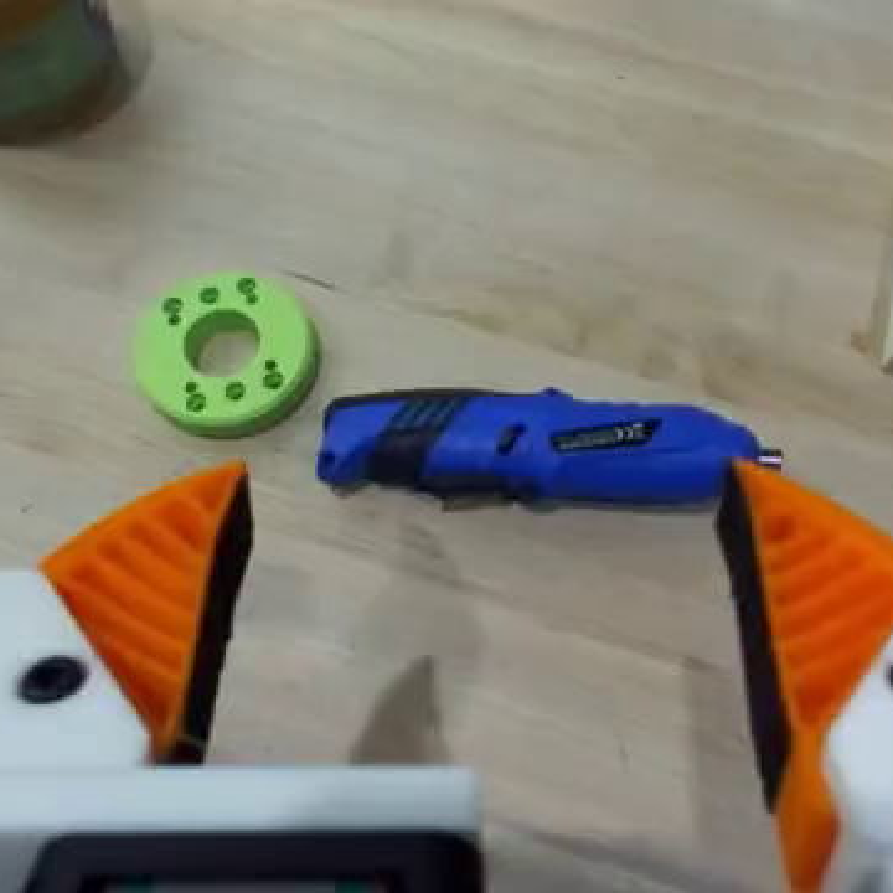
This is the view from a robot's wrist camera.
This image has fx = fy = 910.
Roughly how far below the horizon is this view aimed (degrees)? approx. 68 degrees
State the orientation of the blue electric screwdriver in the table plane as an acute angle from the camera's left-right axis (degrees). approx. 5 degrees
